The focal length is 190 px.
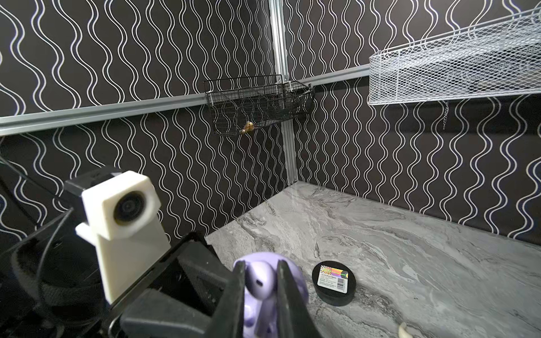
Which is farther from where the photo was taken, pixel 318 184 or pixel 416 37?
pixel 318 184

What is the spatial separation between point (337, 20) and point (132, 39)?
0.593m

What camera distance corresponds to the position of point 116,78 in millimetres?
447

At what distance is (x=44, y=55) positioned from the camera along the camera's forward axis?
369mm

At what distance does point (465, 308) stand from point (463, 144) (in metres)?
0.355

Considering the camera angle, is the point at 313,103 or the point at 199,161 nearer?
the point at 199,161

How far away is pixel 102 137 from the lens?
44.7 cm

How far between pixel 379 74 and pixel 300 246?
1.444 feet

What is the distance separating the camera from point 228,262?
1.588 ft

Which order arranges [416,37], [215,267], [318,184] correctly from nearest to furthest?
[215,267] < [416,37] < [318,184]

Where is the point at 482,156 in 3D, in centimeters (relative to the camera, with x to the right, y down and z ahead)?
(53.2, -2.0, 45.4)

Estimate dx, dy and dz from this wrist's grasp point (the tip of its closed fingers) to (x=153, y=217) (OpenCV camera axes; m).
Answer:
(-0.080, -0.015, 0.043)

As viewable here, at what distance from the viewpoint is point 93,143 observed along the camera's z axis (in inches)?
17.22

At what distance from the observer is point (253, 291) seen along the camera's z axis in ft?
0.273

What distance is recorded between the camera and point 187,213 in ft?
2.016

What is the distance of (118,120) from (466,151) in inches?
34.14

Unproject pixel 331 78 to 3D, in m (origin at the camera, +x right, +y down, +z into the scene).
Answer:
(0.233, -0.274, 0.636)

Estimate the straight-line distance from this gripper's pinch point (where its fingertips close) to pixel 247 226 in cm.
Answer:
53.8

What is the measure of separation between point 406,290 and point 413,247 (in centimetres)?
12.6

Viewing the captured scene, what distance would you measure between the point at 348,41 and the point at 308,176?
497 mm

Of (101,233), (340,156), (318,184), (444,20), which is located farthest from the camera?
(318,184)

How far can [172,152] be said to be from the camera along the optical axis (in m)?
0.557

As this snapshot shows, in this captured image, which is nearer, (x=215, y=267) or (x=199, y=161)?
(x=215, y=267)

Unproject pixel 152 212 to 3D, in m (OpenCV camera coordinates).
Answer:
(-0.078, 0.031, 0.135)

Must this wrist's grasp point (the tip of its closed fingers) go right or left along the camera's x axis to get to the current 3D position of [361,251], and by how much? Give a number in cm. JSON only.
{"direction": "right", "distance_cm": 23.9}

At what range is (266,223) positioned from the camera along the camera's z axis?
61.2 centimetres

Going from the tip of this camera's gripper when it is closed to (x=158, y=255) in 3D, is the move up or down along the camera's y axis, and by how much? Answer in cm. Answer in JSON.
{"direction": "down", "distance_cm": 1.9}
